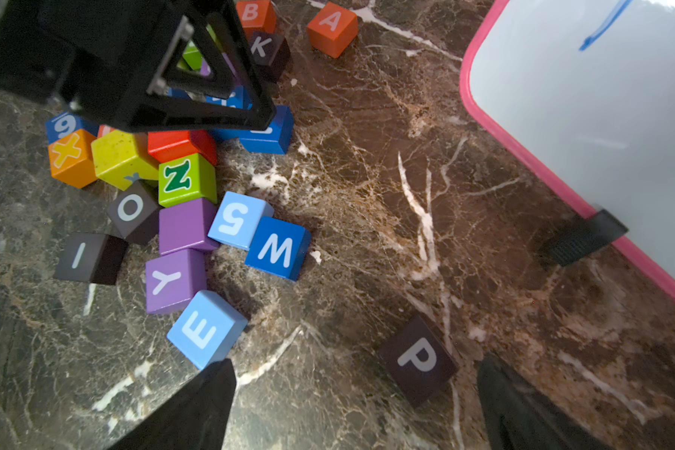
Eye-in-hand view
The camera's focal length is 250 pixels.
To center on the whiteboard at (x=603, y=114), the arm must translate right.
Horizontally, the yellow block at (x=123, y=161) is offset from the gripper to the left.
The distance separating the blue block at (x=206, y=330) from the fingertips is 9.3 centimetres.
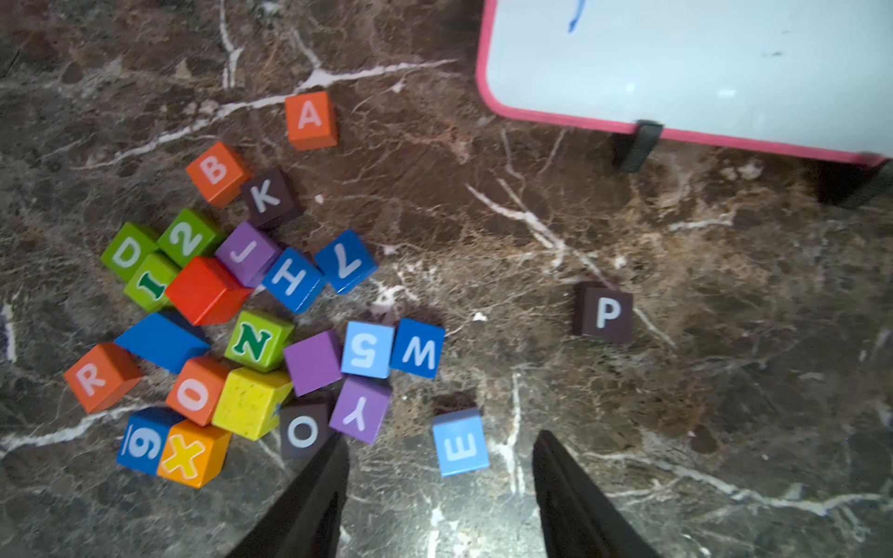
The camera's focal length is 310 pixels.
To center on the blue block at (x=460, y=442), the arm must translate right.
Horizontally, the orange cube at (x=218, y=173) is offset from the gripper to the left.
